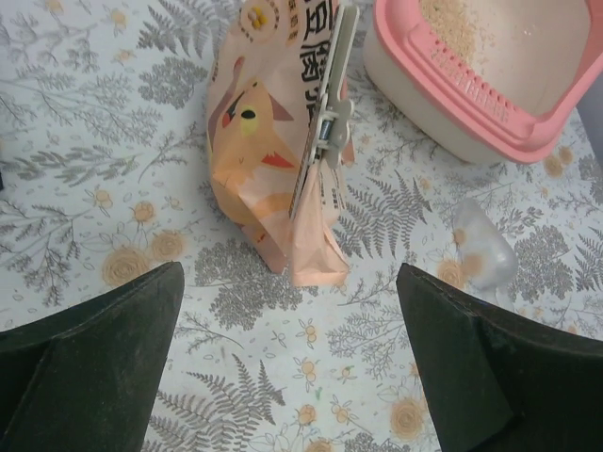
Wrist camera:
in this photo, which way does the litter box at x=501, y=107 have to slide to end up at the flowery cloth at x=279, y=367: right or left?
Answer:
Left.
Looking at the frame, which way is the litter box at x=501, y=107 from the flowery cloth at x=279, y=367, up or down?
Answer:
Up.
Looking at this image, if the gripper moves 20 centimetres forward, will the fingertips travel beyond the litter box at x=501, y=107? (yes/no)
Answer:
No.
